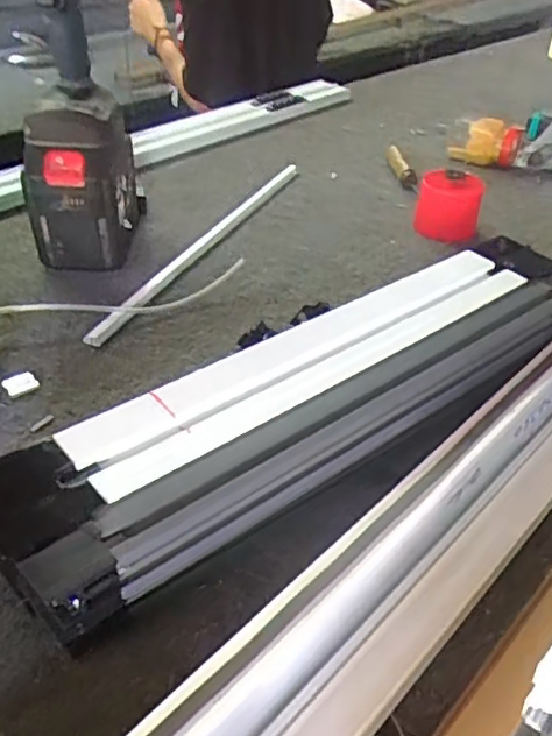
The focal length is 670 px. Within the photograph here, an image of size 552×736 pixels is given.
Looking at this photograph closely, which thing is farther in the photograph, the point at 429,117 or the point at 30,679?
the point at 429,117

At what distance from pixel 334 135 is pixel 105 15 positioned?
84.1 cm

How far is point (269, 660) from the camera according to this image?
296 millimetres

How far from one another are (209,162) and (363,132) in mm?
247

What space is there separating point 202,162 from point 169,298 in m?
0.266

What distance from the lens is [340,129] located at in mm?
901

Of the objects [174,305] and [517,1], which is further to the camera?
[517,1]

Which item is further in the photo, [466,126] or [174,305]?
[466,126]

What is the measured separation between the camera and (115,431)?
13.52 inches

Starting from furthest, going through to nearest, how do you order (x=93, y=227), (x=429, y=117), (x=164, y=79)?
(x=164, y=79)
(x=429, y=117)
(x=93, y=227)

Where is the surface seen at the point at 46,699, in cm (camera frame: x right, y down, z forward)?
(-10.6, 15.3, 30.0)

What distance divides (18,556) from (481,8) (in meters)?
2.214

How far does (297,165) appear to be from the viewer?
79.9 cm

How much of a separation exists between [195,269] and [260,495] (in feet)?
1.010

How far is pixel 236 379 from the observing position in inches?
14.99

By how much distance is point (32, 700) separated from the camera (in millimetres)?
300

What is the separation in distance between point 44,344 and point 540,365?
36.2cm

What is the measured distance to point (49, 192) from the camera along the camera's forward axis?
0.552m

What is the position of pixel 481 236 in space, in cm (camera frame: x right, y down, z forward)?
(21.5, -13.6, 69.9)

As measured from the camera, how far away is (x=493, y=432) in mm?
401

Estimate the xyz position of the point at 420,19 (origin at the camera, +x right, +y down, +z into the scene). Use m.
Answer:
(0.397, -0.946, 1.876)

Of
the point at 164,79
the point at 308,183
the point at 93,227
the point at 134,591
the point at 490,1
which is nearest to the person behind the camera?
the point at 134,591

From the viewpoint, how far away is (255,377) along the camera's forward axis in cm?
38.4
